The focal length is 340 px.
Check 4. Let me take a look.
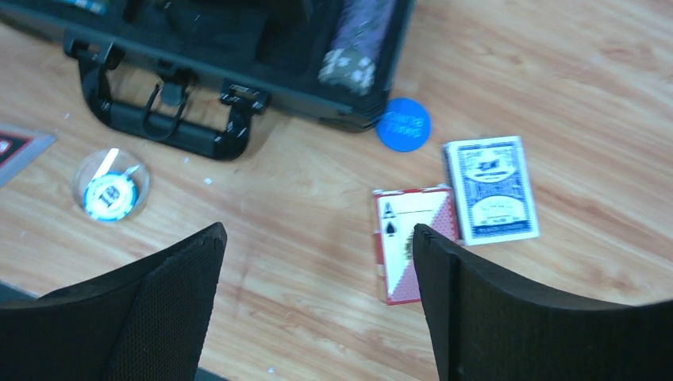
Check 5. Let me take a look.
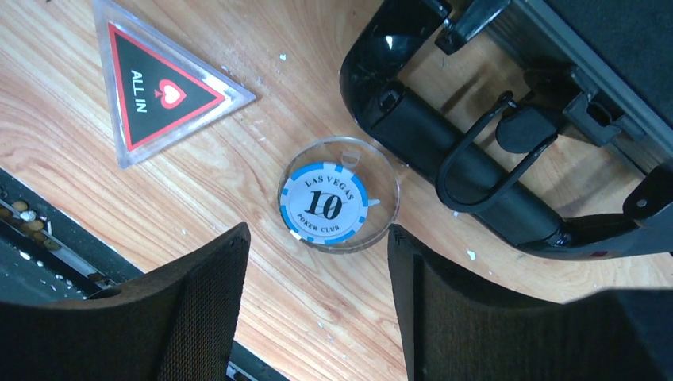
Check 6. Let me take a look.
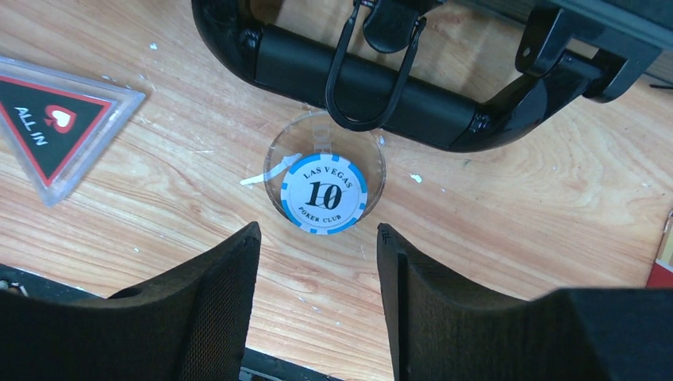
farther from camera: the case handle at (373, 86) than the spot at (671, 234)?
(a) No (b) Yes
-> (a)
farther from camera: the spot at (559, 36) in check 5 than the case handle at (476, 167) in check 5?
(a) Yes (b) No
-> (b)
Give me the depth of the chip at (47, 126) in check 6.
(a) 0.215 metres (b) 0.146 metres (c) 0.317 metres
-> (b)
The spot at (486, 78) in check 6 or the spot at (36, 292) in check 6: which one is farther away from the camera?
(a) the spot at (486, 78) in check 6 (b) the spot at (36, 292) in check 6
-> (b)
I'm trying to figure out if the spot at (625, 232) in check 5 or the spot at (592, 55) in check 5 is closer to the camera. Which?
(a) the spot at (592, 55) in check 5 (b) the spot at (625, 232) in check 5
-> (a)
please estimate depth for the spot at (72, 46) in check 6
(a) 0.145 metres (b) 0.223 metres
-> (a)
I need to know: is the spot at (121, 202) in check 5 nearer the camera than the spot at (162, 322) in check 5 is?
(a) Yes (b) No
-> (b)
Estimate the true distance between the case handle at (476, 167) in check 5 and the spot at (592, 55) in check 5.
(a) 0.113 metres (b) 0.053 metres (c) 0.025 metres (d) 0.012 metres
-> (b)
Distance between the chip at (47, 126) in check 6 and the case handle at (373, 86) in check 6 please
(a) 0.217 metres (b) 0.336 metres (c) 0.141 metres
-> (c)
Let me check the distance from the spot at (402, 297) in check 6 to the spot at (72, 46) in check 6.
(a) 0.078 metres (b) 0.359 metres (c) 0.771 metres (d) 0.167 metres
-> (d)
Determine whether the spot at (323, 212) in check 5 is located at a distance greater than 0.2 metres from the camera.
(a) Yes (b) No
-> (b)
